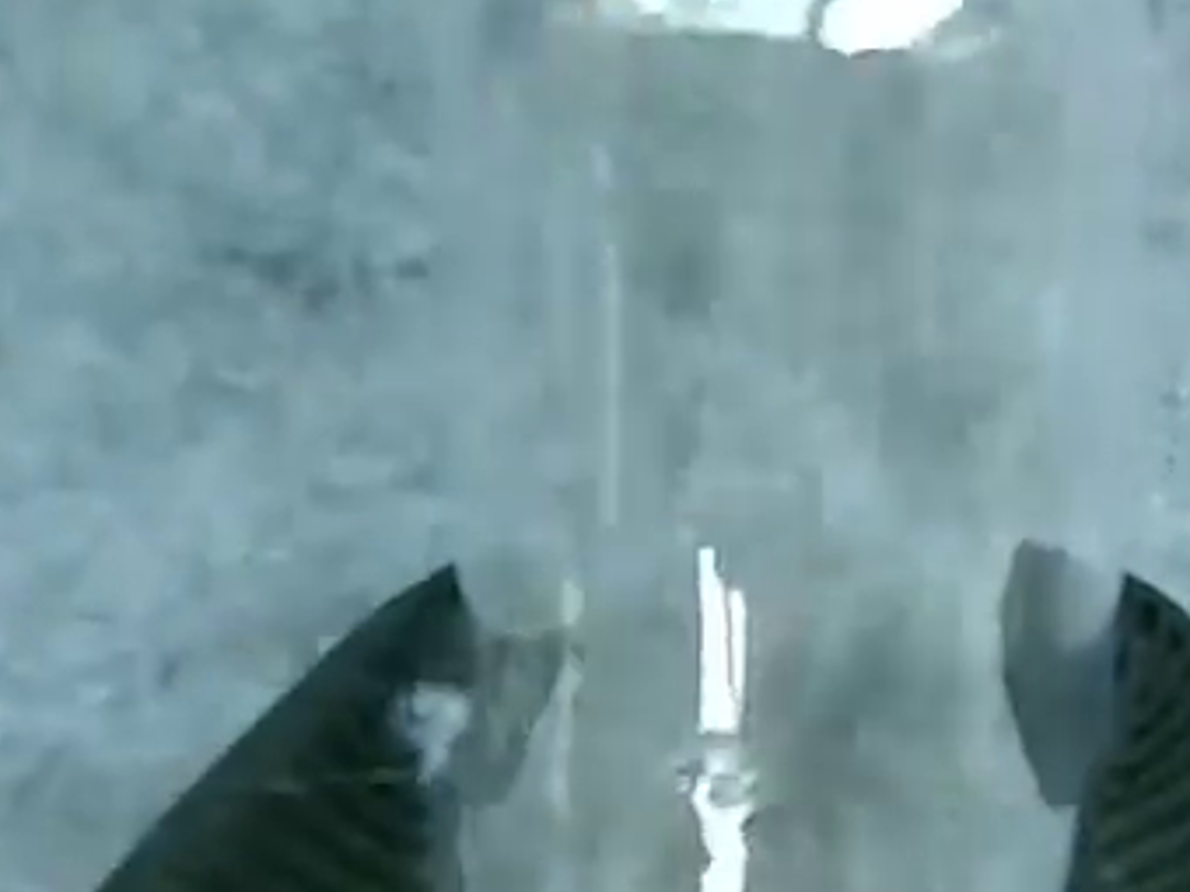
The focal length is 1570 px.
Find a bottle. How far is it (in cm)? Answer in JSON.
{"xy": [778, 134], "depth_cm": 11.1}
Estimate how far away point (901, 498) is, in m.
0.117
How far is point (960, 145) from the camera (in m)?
0.112
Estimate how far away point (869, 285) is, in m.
0.113
